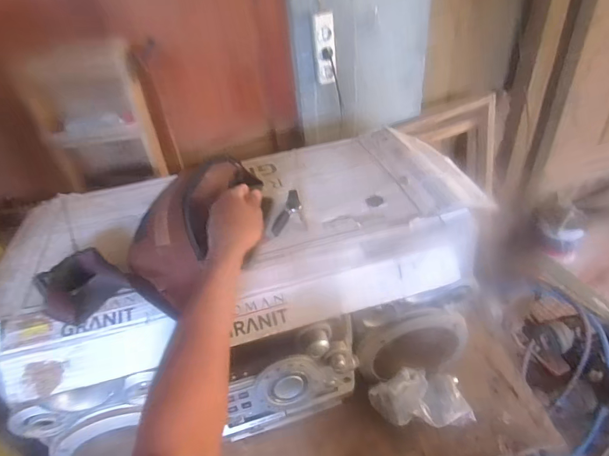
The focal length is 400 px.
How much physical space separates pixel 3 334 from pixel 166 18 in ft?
2.897

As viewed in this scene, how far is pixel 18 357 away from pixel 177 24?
91.4cm

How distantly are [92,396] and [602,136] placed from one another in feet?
7.415

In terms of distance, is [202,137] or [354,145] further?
[202,137]

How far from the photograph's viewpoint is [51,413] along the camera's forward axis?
528 millimetres

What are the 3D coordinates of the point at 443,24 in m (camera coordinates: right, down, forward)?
(0.561, -0.822, 1.609)

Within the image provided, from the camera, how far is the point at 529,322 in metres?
1.384

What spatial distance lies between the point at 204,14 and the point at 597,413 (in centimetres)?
148.0

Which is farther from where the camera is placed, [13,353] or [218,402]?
[13,353]

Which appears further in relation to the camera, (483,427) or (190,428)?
(483,427)

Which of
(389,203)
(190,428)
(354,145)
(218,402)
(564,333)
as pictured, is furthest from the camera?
(564,333)

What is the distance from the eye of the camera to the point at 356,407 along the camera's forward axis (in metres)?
0.731

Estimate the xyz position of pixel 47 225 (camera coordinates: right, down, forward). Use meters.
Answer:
(-0.426, -0.004, 0.671)

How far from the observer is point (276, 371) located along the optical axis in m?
0.588

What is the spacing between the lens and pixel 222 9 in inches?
42.34

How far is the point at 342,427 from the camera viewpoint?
0.701 meters

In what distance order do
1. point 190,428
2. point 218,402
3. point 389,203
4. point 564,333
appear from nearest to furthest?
point 190,428 → point 218,402 → point 389,203 → point 564,333

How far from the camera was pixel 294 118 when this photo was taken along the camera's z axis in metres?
1.312

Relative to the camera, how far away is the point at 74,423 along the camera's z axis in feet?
1.832

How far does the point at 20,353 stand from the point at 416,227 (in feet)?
1.765

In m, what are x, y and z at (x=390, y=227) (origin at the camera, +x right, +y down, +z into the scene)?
(0.131, -0.001, 0.605)

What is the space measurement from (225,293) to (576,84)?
192.8cm

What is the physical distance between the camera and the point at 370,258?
1.891 ft
